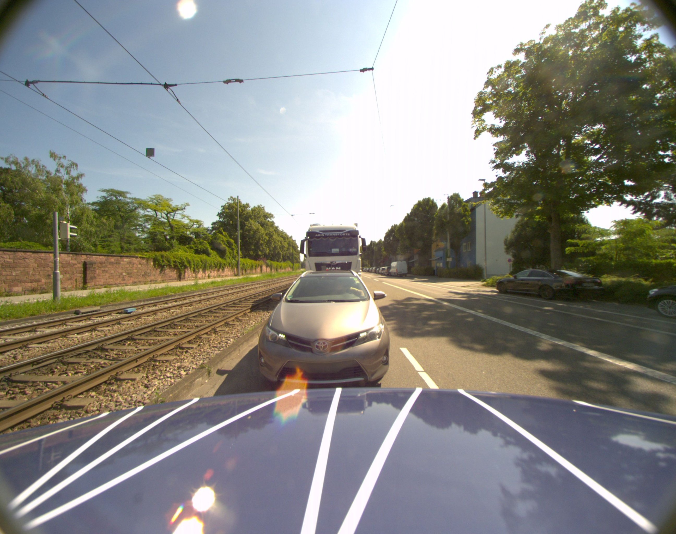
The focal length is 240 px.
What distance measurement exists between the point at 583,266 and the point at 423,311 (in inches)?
609

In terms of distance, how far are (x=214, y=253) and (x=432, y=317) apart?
27.6m

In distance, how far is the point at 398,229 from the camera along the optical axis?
52.4 meters

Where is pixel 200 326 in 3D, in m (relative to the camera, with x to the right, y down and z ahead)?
(-4.09, 1.66, 6.99)

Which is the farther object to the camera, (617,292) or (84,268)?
(84,268)

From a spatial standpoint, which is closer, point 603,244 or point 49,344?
point 49,344

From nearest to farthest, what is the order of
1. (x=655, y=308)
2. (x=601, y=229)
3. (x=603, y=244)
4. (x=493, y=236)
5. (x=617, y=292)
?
(x=655, y=308)
(x=617, y=292)
(x=603, y=244)
(x=601, y=229)
(x=493, y=236)

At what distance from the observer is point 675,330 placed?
6221 mm

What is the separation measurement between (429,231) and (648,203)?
2183 centimetres

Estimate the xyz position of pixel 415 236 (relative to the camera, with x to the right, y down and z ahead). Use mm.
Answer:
(12894, -5618, 40015)

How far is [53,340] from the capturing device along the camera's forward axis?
5.22 metres

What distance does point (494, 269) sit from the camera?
30.9m

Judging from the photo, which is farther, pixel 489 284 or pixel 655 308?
pixel 489 284

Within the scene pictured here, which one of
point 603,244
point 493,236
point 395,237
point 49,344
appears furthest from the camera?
point 395,237

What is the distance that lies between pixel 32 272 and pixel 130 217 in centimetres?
5913

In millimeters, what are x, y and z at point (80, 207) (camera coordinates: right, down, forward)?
(-27436, -6546, 25178)

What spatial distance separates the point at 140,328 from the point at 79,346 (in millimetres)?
1499

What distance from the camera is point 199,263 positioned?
23.8 meters

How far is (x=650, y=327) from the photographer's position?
6.45 meters

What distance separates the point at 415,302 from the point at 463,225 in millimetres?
23033

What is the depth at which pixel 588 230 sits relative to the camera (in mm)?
16241

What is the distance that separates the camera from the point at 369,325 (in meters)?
3.21

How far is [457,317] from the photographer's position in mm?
7550
